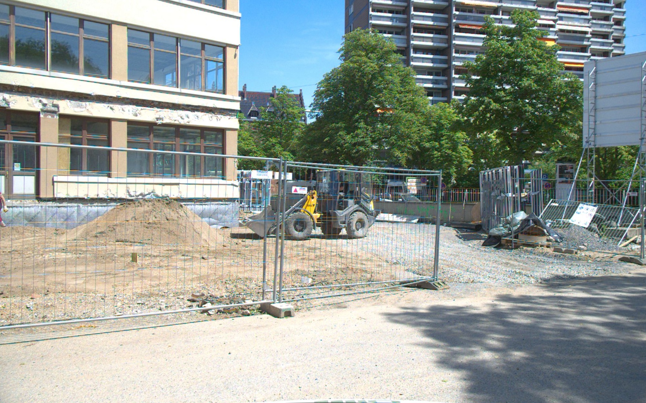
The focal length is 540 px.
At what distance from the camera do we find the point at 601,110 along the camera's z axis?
74.5 feet

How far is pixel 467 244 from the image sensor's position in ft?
56.9

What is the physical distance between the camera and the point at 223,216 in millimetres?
28287

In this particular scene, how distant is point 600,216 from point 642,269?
8871 millimetres

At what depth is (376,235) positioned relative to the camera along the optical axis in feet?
69.4

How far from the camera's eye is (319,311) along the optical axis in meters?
7.17

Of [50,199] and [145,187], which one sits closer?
[50,199]

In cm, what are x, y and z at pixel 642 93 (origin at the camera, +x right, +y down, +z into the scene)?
(1241, -394, 2146)

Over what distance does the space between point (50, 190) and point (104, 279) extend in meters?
15.6

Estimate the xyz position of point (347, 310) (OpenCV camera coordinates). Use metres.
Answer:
(0.26, 1.47, 7.47)

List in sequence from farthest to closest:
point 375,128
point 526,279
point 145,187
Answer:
point 375,128 > point 145,187 > point 526,279

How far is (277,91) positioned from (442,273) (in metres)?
38.3

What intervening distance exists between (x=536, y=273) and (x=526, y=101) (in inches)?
887

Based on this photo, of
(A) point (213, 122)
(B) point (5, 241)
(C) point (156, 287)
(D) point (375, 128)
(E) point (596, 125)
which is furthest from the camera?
(D) point (375, 128)

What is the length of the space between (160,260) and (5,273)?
305 centimetres

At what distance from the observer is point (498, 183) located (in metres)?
19.4

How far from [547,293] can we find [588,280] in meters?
2.11

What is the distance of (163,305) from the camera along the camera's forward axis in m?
7.54

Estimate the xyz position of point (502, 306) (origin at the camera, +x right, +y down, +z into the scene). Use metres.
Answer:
(2.55, 1.51, 7.94)

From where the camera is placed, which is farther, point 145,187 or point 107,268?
point 145,187

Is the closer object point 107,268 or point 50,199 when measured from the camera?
point 107,268

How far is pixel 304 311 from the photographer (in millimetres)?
7330

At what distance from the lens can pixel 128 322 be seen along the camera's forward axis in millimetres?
6508
